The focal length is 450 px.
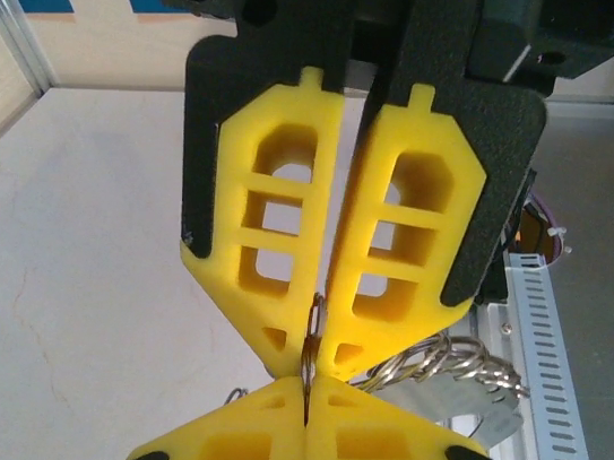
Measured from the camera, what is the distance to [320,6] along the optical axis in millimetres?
69

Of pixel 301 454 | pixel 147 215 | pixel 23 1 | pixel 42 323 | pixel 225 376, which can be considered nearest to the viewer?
pixel 301 454

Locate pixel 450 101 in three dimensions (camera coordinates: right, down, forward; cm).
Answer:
(2.2, -2.0, 7.0)

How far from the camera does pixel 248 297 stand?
3.31 inches

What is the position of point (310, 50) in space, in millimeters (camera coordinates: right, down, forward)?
(1, -28, 70)

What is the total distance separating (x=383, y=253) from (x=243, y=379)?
383 millimetres

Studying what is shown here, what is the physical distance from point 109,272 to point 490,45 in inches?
21.36

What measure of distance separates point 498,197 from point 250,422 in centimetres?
5.5

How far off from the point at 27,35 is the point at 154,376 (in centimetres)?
70.6

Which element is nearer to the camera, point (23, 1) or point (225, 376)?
point (225, 376)

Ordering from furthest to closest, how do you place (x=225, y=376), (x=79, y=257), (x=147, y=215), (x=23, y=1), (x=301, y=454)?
(x=23, y=1) → (x=147, y=215) → (x=79, y=257) → (x=225, y=376) → (x=301, y=454)

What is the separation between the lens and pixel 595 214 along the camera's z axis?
543mm

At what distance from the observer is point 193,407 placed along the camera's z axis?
416mm

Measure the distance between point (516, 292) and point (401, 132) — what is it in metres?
0.464

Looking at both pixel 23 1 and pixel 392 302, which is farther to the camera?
pixel 23 1

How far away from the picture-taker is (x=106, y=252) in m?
0.554

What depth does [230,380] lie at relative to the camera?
431 mm

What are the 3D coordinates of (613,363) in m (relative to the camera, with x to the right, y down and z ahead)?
(0.289, 0.126, 0.418)

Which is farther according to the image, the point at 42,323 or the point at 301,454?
the point at 42,323

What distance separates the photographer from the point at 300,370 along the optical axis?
3.51 inches

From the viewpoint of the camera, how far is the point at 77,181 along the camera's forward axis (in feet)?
2.137

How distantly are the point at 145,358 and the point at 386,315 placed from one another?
1.398 feet

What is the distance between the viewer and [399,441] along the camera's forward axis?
0.069m
